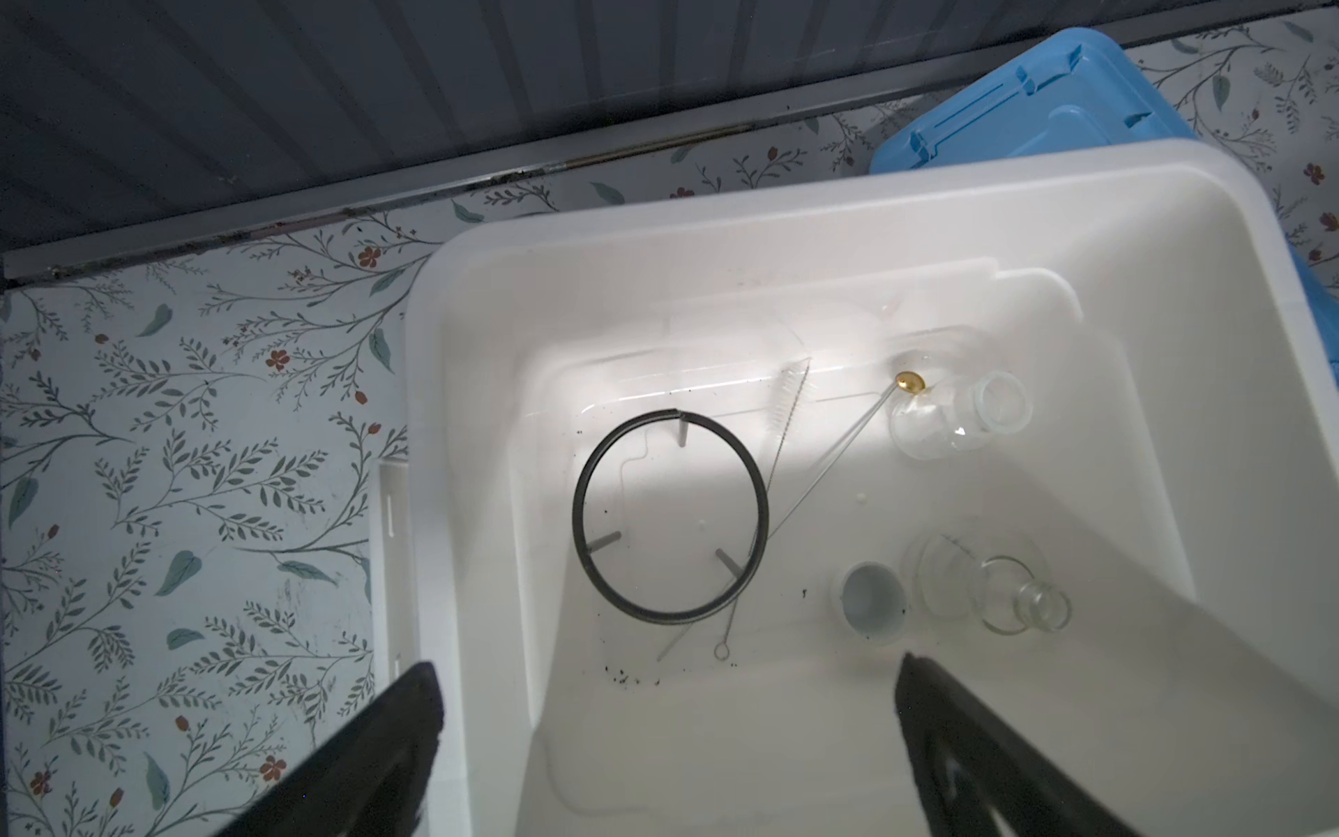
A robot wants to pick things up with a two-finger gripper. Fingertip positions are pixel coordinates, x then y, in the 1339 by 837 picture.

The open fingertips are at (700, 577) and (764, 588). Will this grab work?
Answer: Yes

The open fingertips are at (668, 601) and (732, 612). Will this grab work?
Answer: No

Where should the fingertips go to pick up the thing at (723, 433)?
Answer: [[718, 514], [782, 568]]

